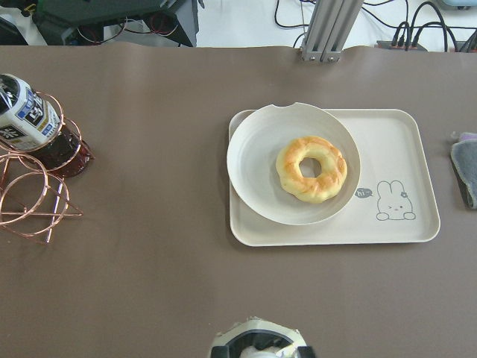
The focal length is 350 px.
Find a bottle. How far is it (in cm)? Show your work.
Location: (32, 128)
Endpoints: (16, 150), (53, 108)
Size in pixels = √((53 − 16)² + (150 − 108)²) = 56 px
Physical size ≈ 6.4 cm
Depth = focal length × physical size / size in pixels = 350 × 6.4 / 56 = 40.0 cm
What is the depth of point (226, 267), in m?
0.48
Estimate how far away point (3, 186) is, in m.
0.51
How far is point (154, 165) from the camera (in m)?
0.53
